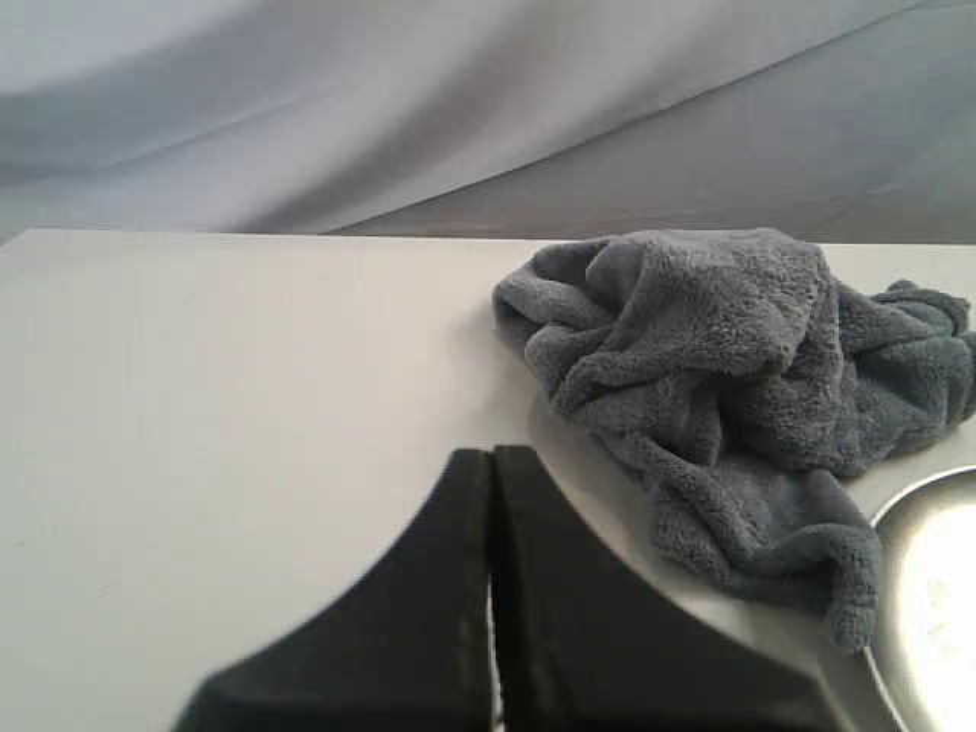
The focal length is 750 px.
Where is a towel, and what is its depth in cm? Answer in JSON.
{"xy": [731, 380], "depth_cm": 38.2}
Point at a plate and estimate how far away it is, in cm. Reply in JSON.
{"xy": [935, 610], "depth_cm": 32.4}
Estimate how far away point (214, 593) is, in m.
0.345
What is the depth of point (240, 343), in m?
0.541
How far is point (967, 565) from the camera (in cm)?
34.4
